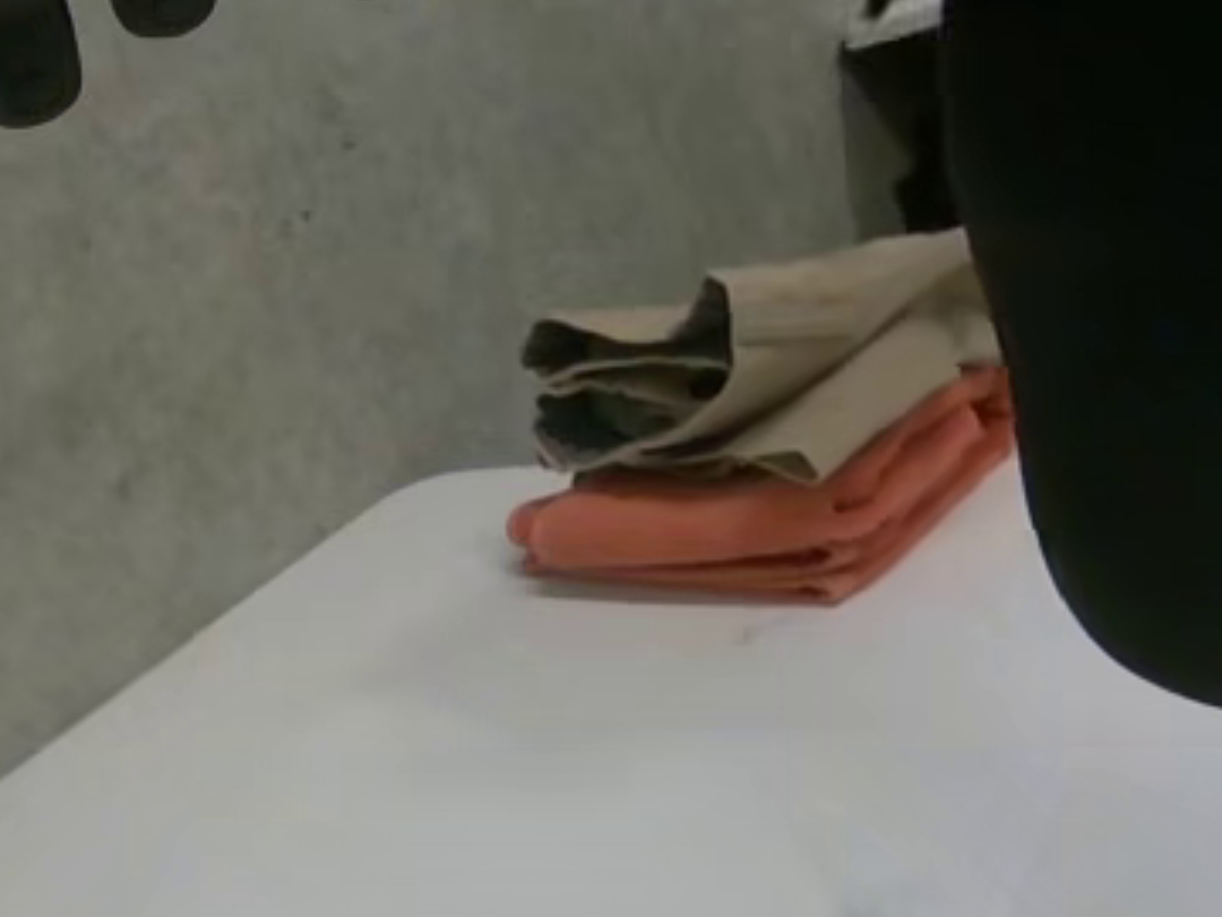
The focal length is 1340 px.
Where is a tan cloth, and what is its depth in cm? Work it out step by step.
Position in the image: (792, 358)
Edge pixels: (742, 268), (784, 474)
Size in the image = √((784 − 742)² + (474 − 268)²) = 210 px
True size ≈ 8.8 cm
Depth = focal length × true size ÷ size in the image = 1340 × 8.8 ÷ 210 = 56.2 cm
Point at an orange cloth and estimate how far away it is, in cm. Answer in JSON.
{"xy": [745, 534], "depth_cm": 58.8}
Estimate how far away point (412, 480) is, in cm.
101.3
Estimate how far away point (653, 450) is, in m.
0.626
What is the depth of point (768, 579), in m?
0.599
